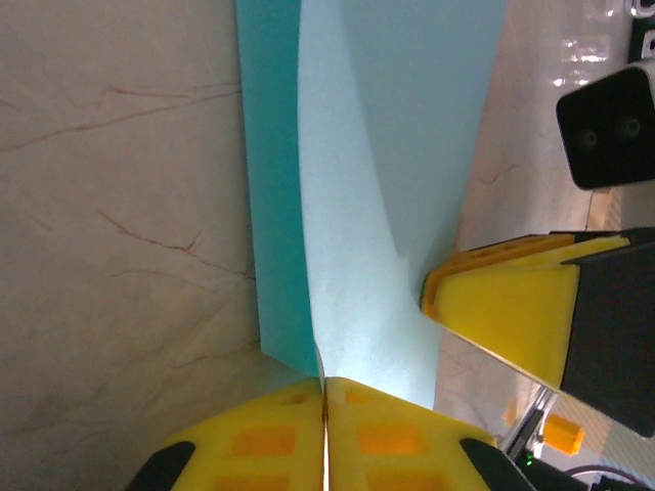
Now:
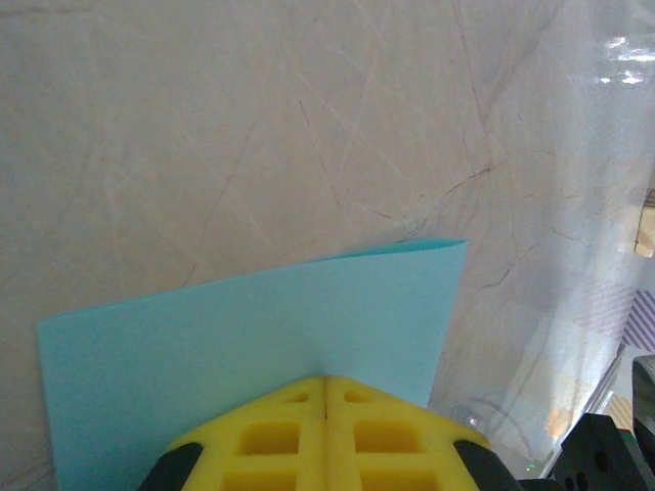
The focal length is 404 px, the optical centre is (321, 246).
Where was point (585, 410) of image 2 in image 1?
[541, 391]
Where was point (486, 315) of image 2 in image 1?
[478, 212]
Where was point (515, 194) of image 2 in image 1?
[505, 99]
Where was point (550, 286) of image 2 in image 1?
[524, 221]
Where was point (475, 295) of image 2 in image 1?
[472, 182]
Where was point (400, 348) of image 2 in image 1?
[417, 193]
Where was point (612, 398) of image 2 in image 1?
hidden
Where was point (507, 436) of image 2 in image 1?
[484, 368]
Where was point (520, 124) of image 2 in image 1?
[513, 29]
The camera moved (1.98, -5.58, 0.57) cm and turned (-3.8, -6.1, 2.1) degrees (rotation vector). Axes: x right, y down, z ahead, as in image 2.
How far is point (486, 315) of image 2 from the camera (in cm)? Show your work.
Same point in image 1: (478, 212)
Lens distortion: small
With the camera's turn undone = (478, 212) rotated by (3.8, 6.1, -2.1) degrees = (530, 176)
Parallax in y = 176 − 315 = -139 px
Pixels from centre = 176 − 246 = -70 px
Depth = (focal length × move down − pixels from centre × move ahead) / parallax = (404 × (-5.58) − (-70) × 0.57) / (-139) = (-2254.32 − (-39.9)) / (-139) = -2214.42 / (-139) = 15.9 cm
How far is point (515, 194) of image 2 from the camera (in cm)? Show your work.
Same point in image 1: (505, 99)
Lens distortion: small
With the camera's turn undone = (505, 99) rotated by (3.8, 6.1, -2.1) degrees = (559, 50)
Parallax in y = 50 − 194 = -144 px
Pixels from centre = 50 − 246 = -196 px
Depth = (focal length × move down − pixels from centre × move ahead) / parallax = (404 × (-5.58) − (-196) × 0.57) / (-144) = (-2254.32 − (-111.72)) / (-144) = -2142.6 / (-144) = 14.9 cm
